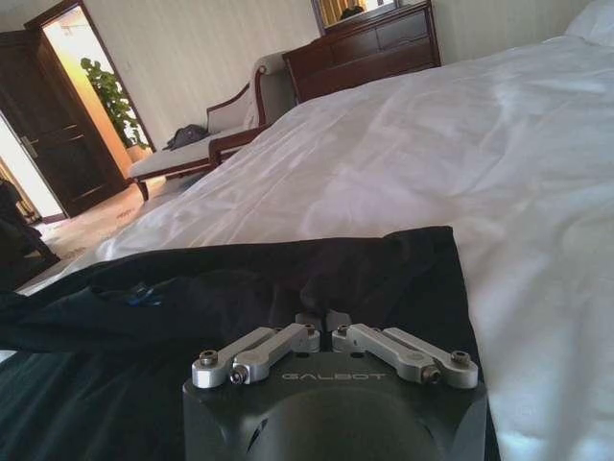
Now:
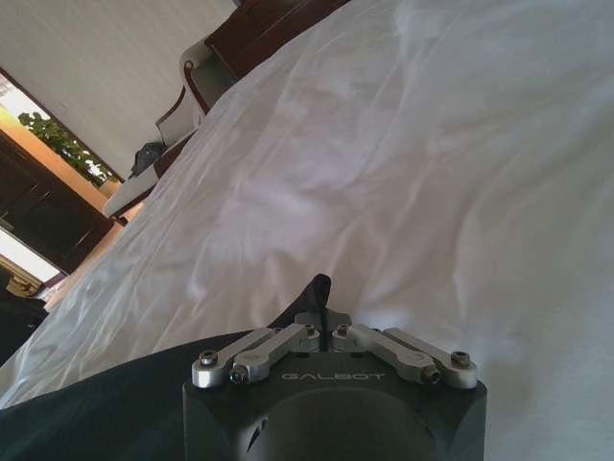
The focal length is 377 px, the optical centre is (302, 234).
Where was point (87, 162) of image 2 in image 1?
[125, 122]
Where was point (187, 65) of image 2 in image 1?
[260, 69]
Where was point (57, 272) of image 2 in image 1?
[59, 211]
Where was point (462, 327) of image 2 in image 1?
[567, 280]
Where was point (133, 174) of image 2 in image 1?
[169, 147]
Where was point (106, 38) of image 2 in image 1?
[193, 21]
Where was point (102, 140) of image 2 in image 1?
[151, 107]
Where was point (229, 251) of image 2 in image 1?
[341, 215]
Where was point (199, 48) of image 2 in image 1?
[275, 58]
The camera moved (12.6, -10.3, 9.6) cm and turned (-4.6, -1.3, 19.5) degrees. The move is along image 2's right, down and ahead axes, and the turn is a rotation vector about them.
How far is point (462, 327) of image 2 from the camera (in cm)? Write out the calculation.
Same point in image 1: (567, 280)
Lens distortion: small
Corrected for the turn = (567, 280) rotated by (4.6, 1.3, -19.5) degrees = (576, 157)
Shift in y = 157 − 327 = -170 px
Pixels from centre = 157 − 234 = -77 px
Depth = (focal length × move down − pixels from centre × move ahead) / shift = (377 × (-10.3) − (-77) × 9.6) / (-170) = (-3883.1 − (-739.2)) / (-170) = -3143.9 / (-170) = 18.5 cm
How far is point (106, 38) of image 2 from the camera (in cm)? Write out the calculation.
Same point in image 1: (193, 21)
Lens distortion: small
Corrected for the turn = (193, 21) rotated by (4.6, 1.3, -19.5) degrees = (125, 32)
Shift in x = 125 − 106 = 19 px
Pixels from centre = 125 − 302 = -177 px
Depth = (focal length × move right − pixels from centre × move ahead) / shift = (377 × 12.6 − (-177) × 9.6) / 19 = (4750.2 − (-1699.2)) / 19 = 6449.4 / 19 = 339.4 cm
